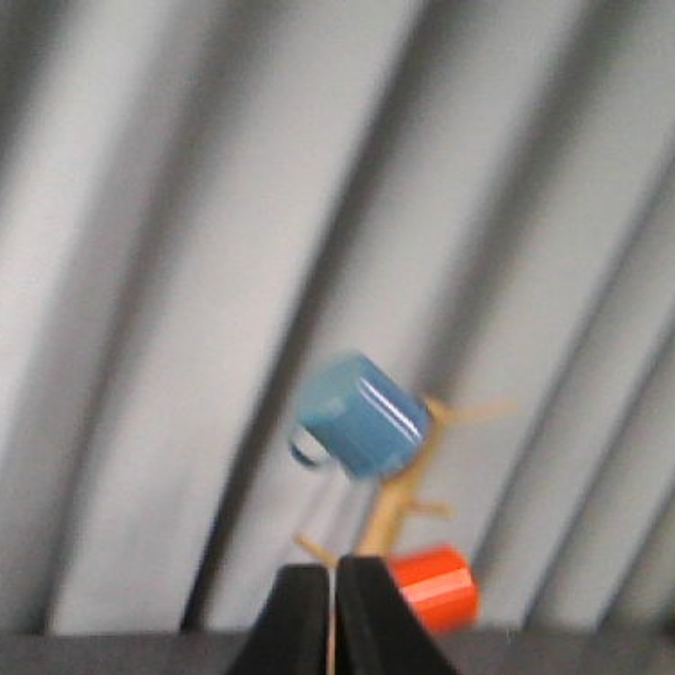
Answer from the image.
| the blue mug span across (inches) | 2.9 |
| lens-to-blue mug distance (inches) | 23.5 |
